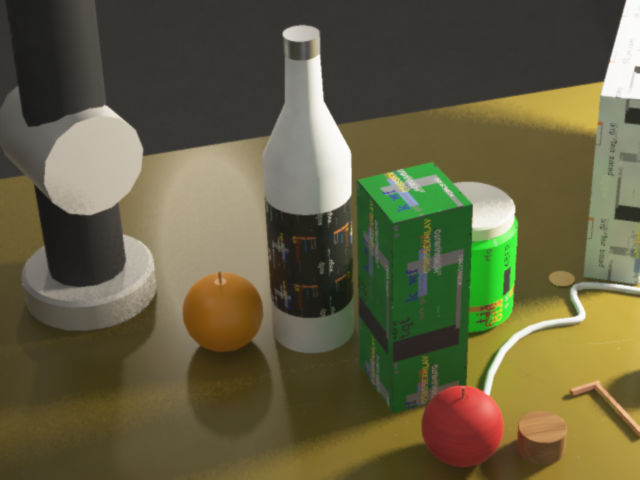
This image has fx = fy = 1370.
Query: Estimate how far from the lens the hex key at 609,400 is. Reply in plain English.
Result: The hex key at 609,400 lies at roughly 118 cm from the camera.
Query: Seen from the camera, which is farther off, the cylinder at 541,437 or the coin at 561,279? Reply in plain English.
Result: As for the cylinder at 541,437 and the coin at 561,279, the farther away is the coin.
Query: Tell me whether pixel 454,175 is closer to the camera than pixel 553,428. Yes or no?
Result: no
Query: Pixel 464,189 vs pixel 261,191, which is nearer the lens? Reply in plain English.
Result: Comparing pixel 464,189 with pixel 261,191, the nearer to the camera is pixel 464,189.
